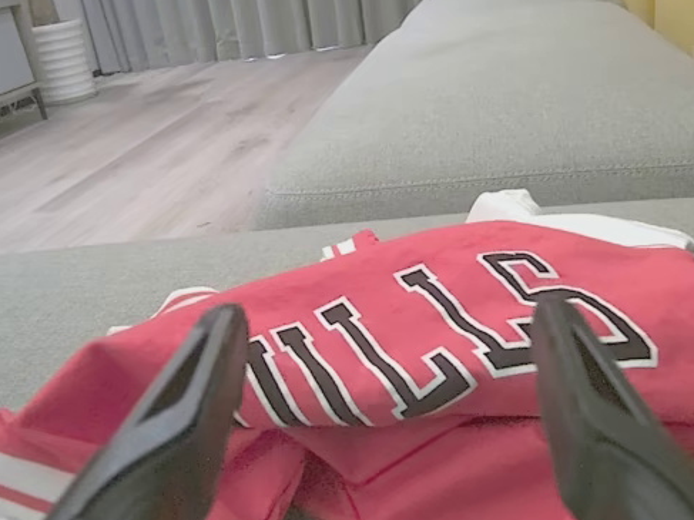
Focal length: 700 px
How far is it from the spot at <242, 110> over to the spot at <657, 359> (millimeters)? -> around 2662 mm
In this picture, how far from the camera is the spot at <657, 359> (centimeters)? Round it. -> around 22 cm
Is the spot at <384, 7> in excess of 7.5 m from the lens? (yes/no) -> no
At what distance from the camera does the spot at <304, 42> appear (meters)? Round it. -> around 3.99 m
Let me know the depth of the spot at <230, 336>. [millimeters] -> around 99 mm
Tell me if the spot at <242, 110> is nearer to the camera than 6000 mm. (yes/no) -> yes
